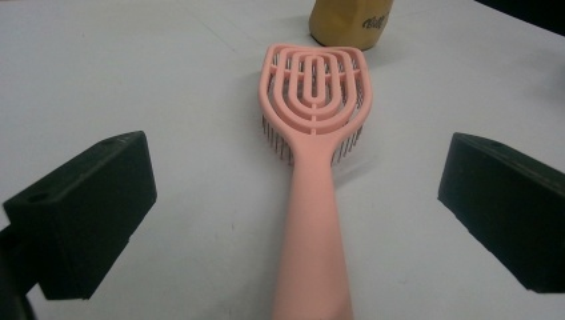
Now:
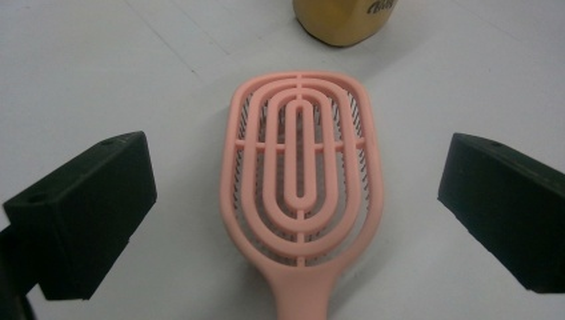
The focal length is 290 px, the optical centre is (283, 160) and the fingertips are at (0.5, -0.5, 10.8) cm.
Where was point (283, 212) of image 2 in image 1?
[302, 104]
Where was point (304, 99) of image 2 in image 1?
[318, 56]
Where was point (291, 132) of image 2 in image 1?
[308, 68]
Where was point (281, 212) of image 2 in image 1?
[301, 104]
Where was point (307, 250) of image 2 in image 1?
[318, 125]
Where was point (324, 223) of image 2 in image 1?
[330, 111]
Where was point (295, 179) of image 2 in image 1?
[311, 88]
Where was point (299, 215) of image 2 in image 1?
[313, 106]
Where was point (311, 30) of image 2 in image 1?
[321, 39]
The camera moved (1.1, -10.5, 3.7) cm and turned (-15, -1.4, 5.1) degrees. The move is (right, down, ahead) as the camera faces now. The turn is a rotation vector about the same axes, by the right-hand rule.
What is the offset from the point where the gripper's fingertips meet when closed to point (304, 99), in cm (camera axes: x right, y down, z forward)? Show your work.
In image 1: (318, 56)
Lens distortion: small
Corrected for the turn = (318, 56) rotated by (15, 1.4, -5.1) degrees = (316, -45)
Disparity in y = -45 − 99 = -144 px
Pixels from centre = -45 − 160 = -205 px
Depth = (focal length × move down − pixels from centre × move ahead) / disparity = (290 × (-10.5) − (-205) × 3.7) / (-144) = (-3045 − (-758.5)) / (-144) = -2286.5 / (-144) = 15.9 cm
Right of the camera = (x − centre x) × depth / focal length = (304 − 283) × 15.9 / 290 = 1.2 cm
Down from the camera = (y − centre y) × depth / focal length = (99 − 160) × 15.9 / 290 = -3.3 cm
Offset = (right, down, depth) − fingertips = (1.2, -3.3, 15.9) − (0.5, -0.5, 10.8) = (0.7, -2.8, 5.1) cm
Between the fingers? no
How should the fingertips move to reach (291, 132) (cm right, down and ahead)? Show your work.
In image 1: (308, 68)
Lens distortion: small
Corrected for the turn = (308, 68) rotated by (15, 1.4, -5.1) degrees = (306, -28)
Disparity in y = -28 − 132 = -160 px
Pixels from centre = -28 − 160 = -188 px
Depth = (focal length × move down − pixels from centre × move ahead) / disparity = (290 × (-10.5) − (-188) × 3.7) / (-160) = (-3045 − (-695.6)) / (-160) = -2349.4 / (-160) = 14.7 cm
Right of the camera = (x − centre x) × depth / focal length = (291 − 283) × 14.7 / 290 = 0.4 cm
Down from the camera = (y − centre y) × depth / focal length = (132 − 160) × 14.7 / 290 = -1.4 cm
Offset = (right, down, depth) − fingertips = (0.4, -1.4, 14.7) − (0.5, -0.5, 10.8) = (-0.1, -0.9, 3.9) cm
Between the fingers? no
